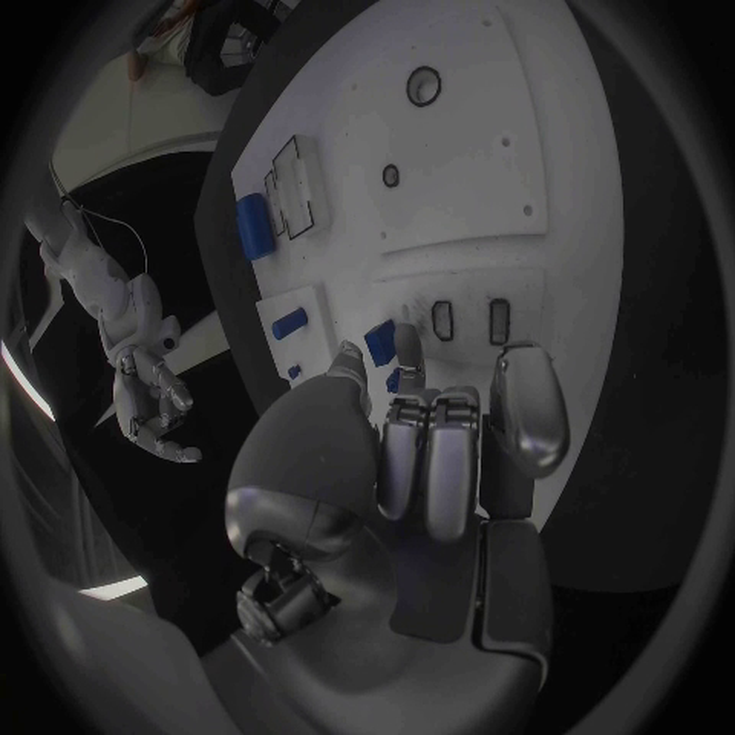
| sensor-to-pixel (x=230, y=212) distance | 25 centimeters. |
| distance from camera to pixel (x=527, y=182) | 7 centimeters. |
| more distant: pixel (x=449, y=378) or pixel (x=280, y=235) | Pixel (x=280, y=235). |
